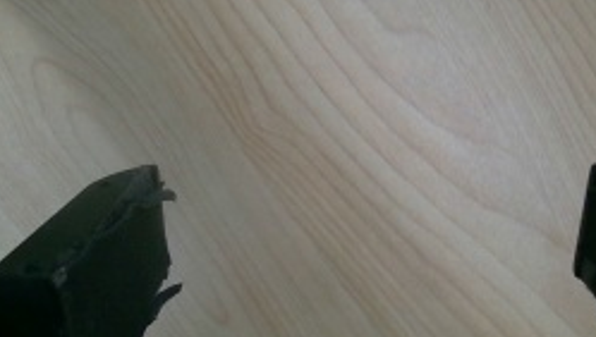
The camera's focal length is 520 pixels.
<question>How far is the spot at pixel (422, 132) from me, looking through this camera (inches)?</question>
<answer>8 in</answer>
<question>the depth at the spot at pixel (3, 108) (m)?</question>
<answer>0.20 m</answer>
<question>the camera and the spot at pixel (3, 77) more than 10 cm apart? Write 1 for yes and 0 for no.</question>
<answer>1</answer>
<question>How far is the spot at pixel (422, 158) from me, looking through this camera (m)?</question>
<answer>0.20 m</answer>
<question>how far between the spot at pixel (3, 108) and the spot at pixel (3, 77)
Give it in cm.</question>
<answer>1 cm</answer>
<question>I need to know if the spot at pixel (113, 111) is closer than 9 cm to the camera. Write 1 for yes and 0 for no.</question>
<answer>0</answer>
